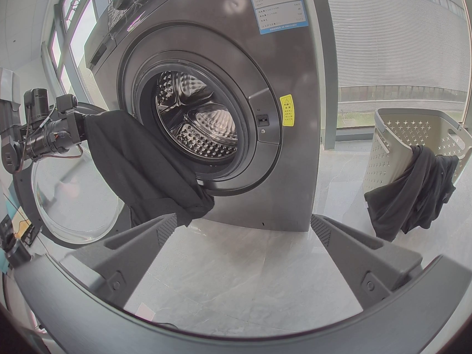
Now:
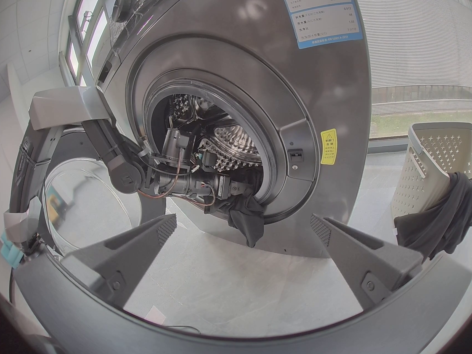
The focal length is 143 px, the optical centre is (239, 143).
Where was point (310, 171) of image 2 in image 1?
[276, 134]
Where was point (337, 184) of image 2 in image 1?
[299, 146]
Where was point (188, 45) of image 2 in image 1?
[178, 31]
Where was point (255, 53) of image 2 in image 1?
[229, 37]
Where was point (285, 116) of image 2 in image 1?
[252, 86]
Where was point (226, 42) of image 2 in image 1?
[208, 30]
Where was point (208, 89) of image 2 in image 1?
[192, 66]
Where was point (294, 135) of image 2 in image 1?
[260, 102]
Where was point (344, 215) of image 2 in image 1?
[311, 179]
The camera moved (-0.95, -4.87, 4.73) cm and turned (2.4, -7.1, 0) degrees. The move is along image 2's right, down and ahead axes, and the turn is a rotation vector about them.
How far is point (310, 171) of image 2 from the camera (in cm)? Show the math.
Match in image 1: (276, 134)
Lens distortion: too large to triangulate
Estimated depth ≈ 20.4 cm
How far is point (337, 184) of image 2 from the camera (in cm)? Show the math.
Match in image 1: (299, 146)
Lens distortion: too large to triangulate
Estimated depth ≈ 19.3 cm
